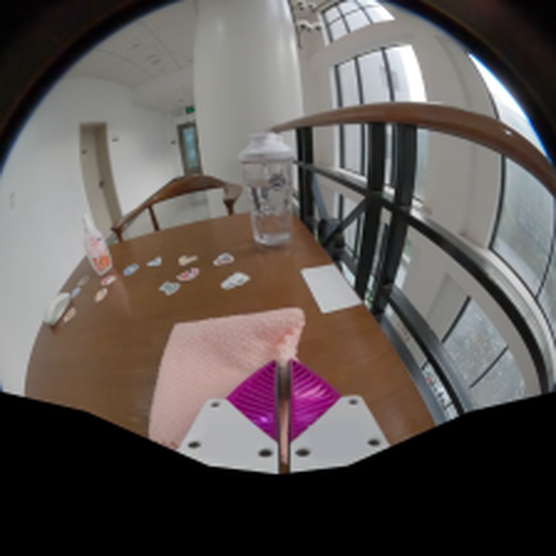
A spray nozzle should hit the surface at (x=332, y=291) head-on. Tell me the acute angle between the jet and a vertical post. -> Roughly 1 degree
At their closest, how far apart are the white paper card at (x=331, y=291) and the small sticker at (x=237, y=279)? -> Roughly 82 mm
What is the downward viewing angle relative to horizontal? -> Roughly 37 degrees
